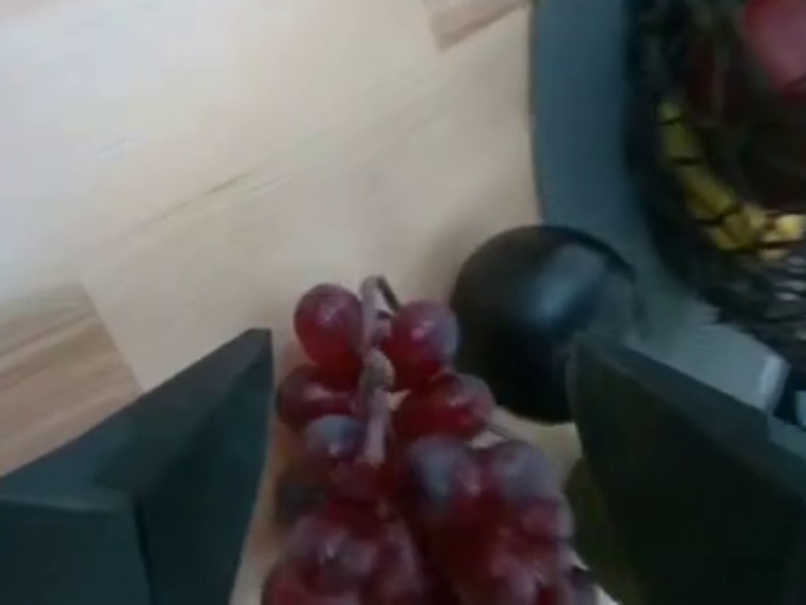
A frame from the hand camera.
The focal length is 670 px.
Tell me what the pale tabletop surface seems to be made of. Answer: Light-coloured wood
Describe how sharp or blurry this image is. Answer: The image is rather soft and blurry overall.
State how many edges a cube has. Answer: Twelve edges
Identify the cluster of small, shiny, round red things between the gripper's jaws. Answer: It is a bunch of red grapes.
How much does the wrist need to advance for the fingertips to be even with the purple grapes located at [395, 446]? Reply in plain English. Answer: 1.9 cm forward.
